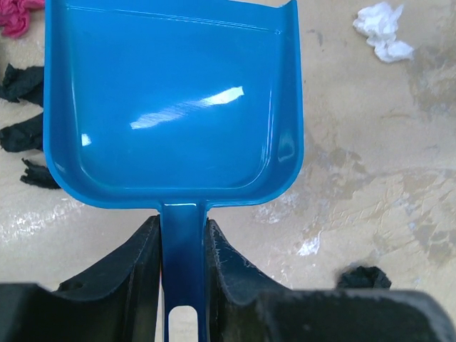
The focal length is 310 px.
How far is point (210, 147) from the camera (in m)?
0.159
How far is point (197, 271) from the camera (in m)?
0.133
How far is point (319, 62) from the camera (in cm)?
30.5
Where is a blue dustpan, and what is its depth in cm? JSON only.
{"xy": [174, 117], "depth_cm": 15.6}
